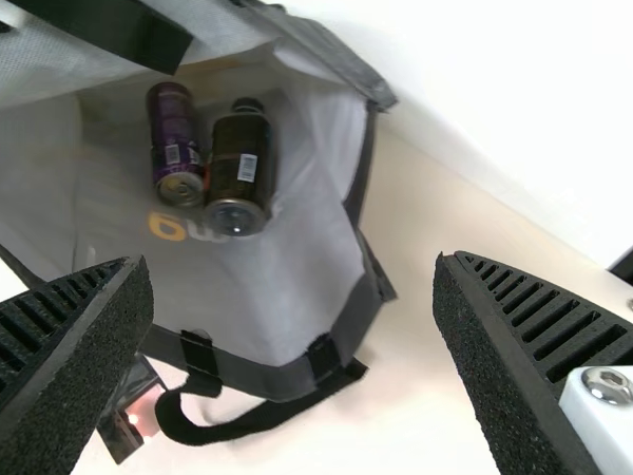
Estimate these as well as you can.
Prompt: What's the camera depth reading for the bag seen at column 269, row 314? Give it in centimeters.
Response: 38.4

Prompt: I'd like the distance from the camera to the purple can seen at column 174, row 145. Give it in centimeters.
Response: 43.7

Prompt: Find the depth of pixel column 164, row 50. Give it in centimeters.
Response: 19.2

Prompt: What's the depth of pixel column 80, row 107 in this frame? Give it in centimeters.
Response: 48.6

Prompt: Which is nearest the camera out of pixel column 449, row 281 and pixel column 567, row 202?
Response: pixel column 449, row 281

